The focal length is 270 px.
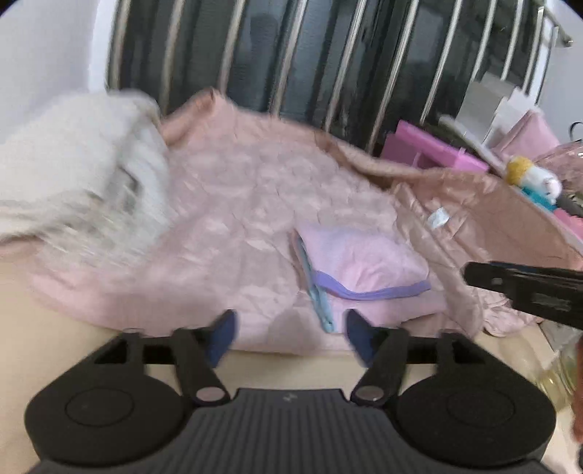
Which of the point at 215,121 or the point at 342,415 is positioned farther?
the point at 215,121

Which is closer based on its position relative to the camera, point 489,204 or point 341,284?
point 341,284

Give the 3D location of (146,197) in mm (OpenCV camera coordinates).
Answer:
(-144, -51, 241)

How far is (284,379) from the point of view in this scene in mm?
184

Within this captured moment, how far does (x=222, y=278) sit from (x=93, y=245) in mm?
131

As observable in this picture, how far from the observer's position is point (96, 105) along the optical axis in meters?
0.26

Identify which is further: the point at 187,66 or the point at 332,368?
the point at 187,66

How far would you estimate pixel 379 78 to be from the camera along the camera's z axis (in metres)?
0.58

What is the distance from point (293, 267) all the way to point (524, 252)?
35.1 cm

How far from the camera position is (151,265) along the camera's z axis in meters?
0.23

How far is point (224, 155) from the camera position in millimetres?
472

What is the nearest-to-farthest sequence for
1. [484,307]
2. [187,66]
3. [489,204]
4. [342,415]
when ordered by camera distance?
[342,415] < [484,307] < [489,204] < [187,66]

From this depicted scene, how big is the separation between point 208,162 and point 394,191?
13.55 inches

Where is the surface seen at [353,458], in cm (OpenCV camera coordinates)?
(1.2, 4.0, 3.9)

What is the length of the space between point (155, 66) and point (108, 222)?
1.693 feet

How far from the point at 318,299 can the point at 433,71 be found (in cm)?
70.3

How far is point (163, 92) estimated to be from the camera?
0.49 meters

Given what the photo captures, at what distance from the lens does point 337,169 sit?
1.750 feet

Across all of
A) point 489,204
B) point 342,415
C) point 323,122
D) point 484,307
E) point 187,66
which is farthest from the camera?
point 323,122

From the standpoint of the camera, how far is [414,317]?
0.23m

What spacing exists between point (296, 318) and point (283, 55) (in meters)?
0.55

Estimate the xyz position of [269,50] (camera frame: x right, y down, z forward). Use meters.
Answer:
(-0.052, -0.456, 0.507)

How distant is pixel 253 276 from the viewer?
25.1 cm
